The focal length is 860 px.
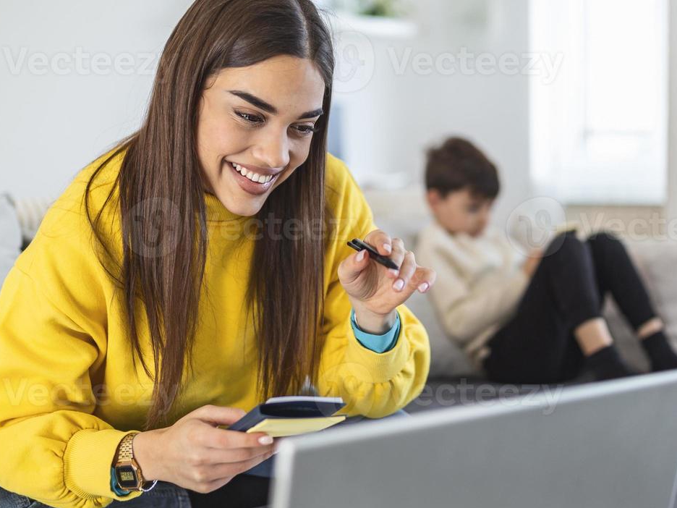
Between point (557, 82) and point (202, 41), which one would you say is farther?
point (557, 82)

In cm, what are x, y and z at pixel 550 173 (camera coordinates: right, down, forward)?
(96, -37, 387)

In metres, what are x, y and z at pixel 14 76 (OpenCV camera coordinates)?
(-1.16, -0.64, 3.17)

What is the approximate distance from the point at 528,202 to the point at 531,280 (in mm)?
1846

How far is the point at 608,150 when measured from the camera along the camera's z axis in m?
3.62

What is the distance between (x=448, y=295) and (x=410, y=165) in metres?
2.12

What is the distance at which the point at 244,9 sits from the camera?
1.06 m

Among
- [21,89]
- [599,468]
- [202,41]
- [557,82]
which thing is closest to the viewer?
[599,468]

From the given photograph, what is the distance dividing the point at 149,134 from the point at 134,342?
0.27m

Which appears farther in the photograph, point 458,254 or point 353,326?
point 458,254

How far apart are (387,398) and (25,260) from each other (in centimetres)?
52

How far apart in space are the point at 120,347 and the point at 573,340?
1.34 metres

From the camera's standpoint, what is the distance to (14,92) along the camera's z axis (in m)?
3.16

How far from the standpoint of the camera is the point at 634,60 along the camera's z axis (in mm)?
3474

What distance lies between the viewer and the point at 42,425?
98cm

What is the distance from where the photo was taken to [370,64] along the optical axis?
4.03 m

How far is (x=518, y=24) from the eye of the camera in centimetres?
393

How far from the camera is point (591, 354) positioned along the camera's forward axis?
79.8 inches

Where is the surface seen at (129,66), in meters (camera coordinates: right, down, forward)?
(-0.81, -0.73, 3.41)

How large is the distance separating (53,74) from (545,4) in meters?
2.12

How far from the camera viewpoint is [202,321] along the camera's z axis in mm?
1194

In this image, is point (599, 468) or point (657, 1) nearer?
point (599, 468)

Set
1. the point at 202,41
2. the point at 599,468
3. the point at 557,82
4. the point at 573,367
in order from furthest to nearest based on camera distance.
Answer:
1. the point at 557,82
2. the point at 573,367
3. the point at 202,41
4. the point at 599,468
